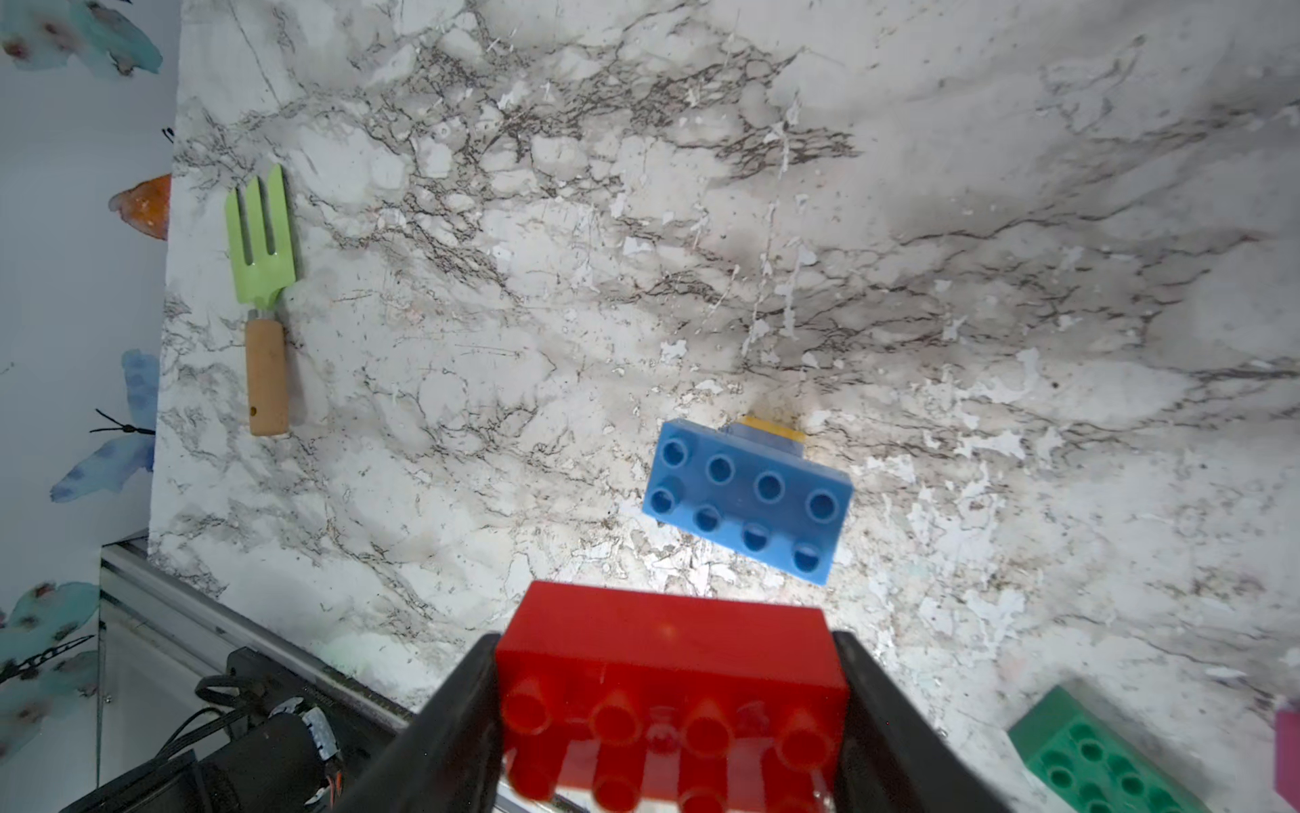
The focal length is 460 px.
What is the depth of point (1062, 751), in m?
0.189
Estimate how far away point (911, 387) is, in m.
0.217
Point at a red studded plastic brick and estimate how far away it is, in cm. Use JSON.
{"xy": [674, 698], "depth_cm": 7.7}
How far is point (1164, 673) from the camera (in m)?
0.191
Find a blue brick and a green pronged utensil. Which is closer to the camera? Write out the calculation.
Blue brick: pixel (733, 489), depth: about 14.8 cm
Green pronged utensil: pixel (264, 272), depth: about 35.1 cm
Comparison: 14.8 < 35.1
Closer to the camera: blue brick
